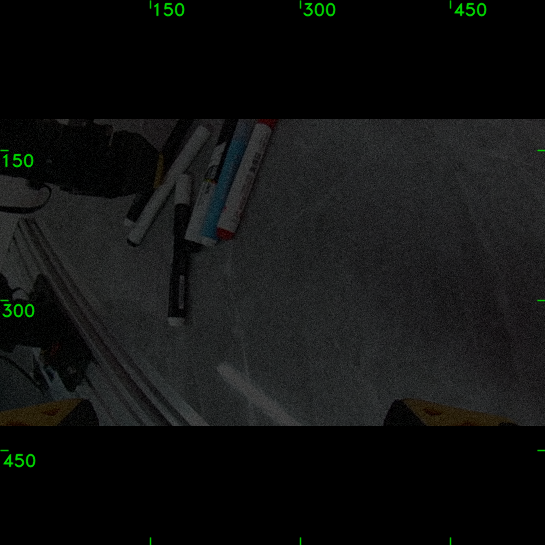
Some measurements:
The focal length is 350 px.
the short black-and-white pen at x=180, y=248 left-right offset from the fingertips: 0.054 meters to the left
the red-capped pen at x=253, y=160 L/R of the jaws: Right
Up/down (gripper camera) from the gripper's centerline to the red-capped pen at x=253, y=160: Up
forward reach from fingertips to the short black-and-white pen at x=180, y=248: 0.218 meters
